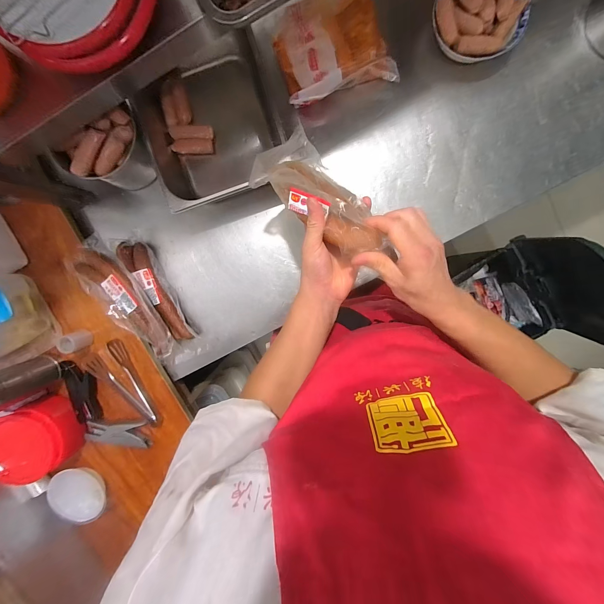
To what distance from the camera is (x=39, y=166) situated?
0.573 m

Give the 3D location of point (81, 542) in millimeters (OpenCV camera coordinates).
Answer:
(-510, 556, 639)

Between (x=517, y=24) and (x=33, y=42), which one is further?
(x=517, y=24)

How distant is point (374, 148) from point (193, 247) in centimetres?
46.8

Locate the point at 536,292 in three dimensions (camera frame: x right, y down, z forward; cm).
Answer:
(87.1, -3.7, 98.5)

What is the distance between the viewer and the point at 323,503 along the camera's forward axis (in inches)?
7.37

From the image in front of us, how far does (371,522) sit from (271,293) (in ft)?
1.645

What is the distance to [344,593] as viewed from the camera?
0.146m

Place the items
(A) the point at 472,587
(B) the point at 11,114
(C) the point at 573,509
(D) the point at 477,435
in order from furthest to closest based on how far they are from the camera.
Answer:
(B) the point at 11,114 > (D) the point at 477,435 > (C) the point at 573,509 > (A) the point at 472,587

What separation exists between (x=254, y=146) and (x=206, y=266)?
29.7 cm

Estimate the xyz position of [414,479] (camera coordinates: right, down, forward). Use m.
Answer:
(0.075, 0.118, 0.180)

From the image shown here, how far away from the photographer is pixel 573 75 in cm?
54.5

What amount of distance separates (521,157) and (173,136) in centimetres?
76.6

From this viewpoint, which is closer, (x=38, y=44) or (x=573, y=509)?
(x=573, y=509)

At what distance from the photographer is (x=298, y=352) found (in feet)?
1.206

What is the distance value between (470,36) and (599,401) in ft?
2.080

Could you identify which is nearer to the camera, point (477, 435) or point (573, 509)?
point (573, 509)

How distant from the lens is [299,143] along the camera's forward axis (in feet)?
1.428

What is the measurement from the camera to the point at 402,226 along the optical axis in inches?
12.03

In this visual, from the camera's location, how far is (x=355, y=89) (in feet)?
1.871

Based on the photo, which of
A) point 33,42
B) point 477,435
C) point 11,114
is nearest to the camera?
point 477,435

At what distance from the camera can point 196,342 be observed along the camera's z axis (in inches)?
25.40

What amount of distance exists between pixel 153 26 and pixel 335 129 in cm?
35.7
